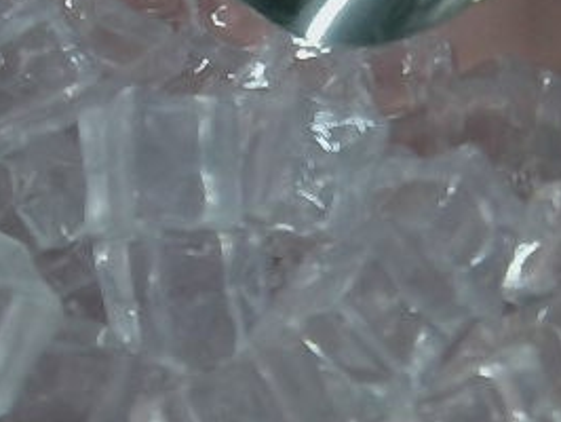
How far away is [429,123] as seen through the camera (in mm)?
201

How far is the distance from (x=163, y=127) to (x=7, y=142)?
36 mm

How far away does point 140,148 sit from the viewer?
15.4 cm

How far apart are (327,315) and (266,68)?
8.2 cm

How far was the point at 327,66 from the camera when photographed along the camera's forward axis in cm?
20.7

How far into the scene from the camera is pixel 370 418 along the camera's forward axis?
5.27 inches

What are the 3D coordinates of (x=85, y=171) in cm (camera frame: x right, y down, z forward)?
(-3.2, -0.7, 16.1)

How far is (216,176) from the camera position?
156 mm

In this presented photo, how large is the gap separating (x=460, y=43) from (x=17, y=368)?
122 millimetres

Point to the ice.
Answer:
(104, 277)

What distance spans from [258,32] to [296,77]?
0.020 m

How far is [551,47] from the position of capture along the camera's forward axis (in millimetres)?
193

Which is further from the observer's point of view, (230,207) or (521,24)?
(521,24)

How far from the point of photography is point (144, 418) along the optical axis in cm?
13.3

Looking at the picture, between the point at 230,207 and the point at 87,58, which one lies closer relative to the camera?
the point at 230,207

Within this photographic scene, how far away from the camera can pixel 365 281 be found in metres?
0.144

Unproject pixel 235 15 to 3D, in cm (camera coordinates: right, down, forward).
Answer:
(-1.0, -4.3, 22.2)

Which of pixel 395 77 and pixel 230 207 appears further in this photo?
pixel 395 77
